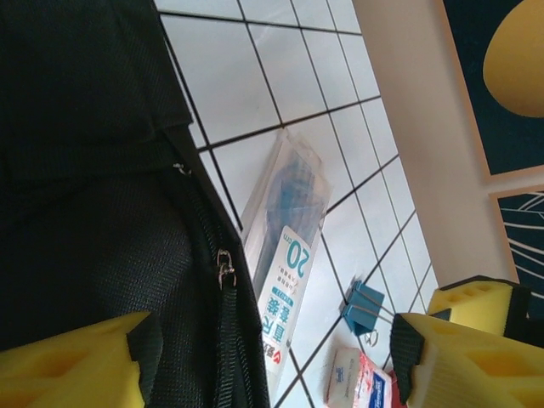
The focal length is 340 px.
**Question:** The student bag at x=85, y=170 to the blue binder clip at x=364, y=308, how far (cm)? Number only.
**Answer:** 30.5

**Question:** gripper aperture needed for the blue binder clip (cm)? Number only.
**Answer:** 3.7

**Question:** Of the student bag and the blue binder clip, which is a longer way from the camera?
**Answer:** blue binder clip

